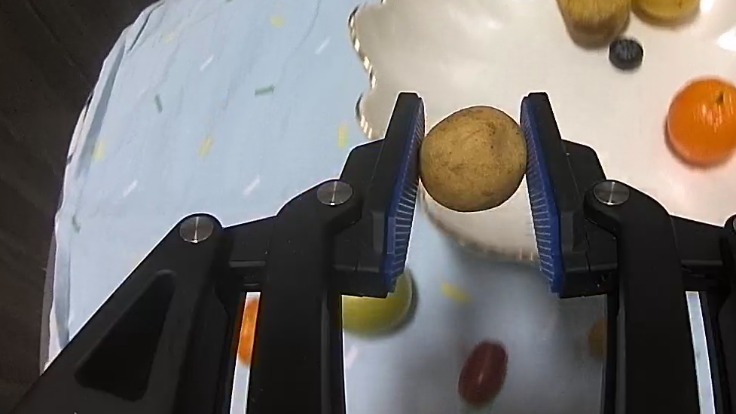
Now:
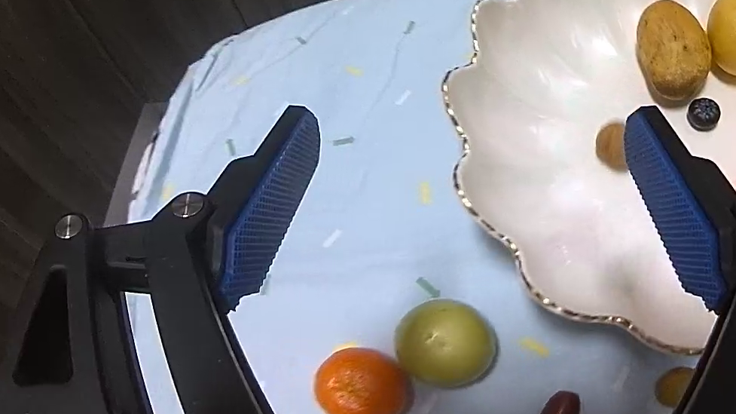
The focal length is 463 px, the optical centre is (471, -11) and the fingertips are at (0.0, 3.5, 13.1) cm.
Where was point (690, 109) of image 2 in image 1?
[611, 49]
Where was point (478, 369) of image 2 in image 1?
[397, 317]
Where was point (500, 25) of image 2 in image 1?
out of view
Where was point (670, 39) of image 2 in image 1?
out of view
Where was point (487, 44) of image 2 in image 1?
out of view
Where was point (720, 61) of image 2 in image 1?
[641, 0]
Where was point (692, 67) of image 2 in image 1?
[610, 5]
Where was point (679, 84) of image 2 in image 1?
[597, 21]
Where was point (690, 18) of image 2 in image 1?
out of view
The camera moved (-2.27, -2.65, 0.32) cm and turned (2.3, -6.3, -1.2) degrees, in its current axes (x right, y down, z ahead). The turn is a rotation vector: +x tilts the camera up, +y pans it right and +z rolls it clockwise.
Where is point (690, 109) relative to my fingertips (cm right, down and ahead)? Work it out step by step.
Same point in image 1: (611, 49)
Lens distortion: too large to triangulate
Estimated depth: about 26.2 cm
Right of the camera: about 13.8 cm
Down from the camera: about 7.6 cm
From the fingertips = (right, down, depth) - fingertips = (13.8, 7.6, 26.2) - (0.0, 3.5, 13.1) = (13.8, 4.1, 13.1) cm
Between the fingers? no
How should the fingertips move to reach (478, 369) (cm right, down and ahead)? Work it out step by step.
Same point in image 1: (397, 317)
Lens distortion: too large to triangulate
Estimated depth: about 15.9 cm
Right of the camera: about 0.3 cm
Down from the camera: about 17.3 cm
From the fingertips = (right, down, depth) - fingertips = (0.3, 17.3, 15.9) - (0.0, 3.5, 13.1) = (0.3, 13.8, 2.8) cm
Between the fingers? no
